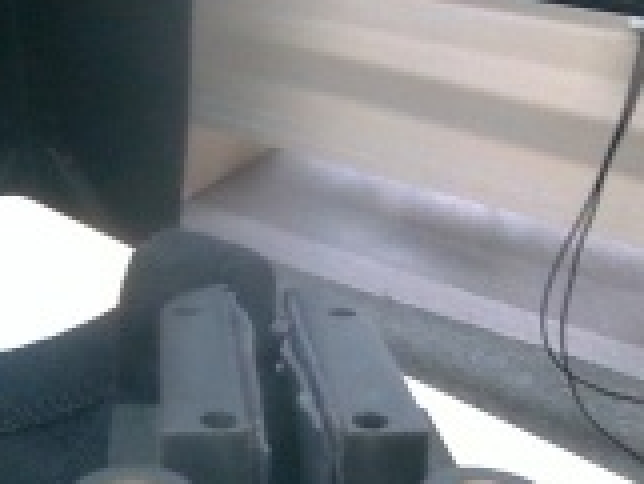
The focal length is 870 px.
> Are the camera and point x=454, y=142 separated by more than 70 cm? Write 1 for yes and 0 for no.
1
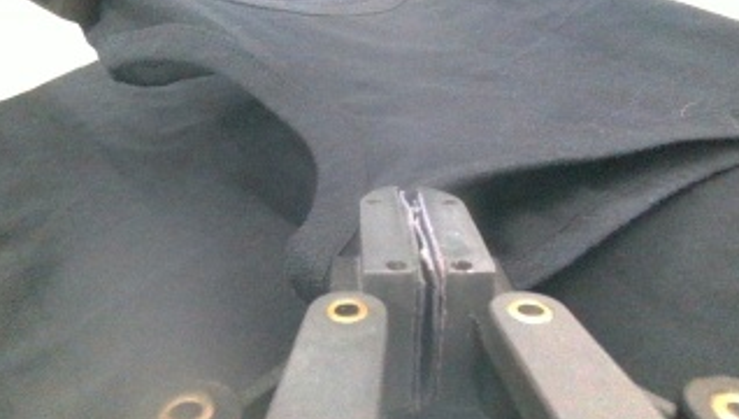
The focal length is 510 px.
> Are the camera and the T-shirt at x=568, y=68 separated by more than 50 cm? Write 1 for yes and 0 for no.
0
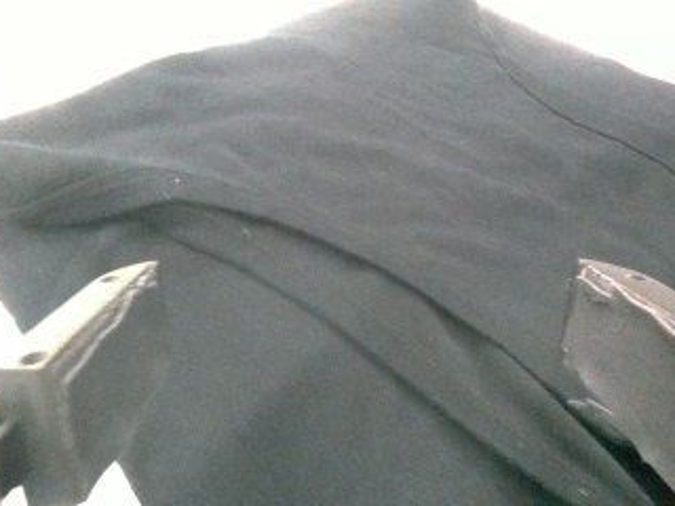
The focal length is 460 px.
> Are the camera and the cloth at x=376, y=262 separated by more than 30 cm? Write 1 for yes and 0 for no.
0
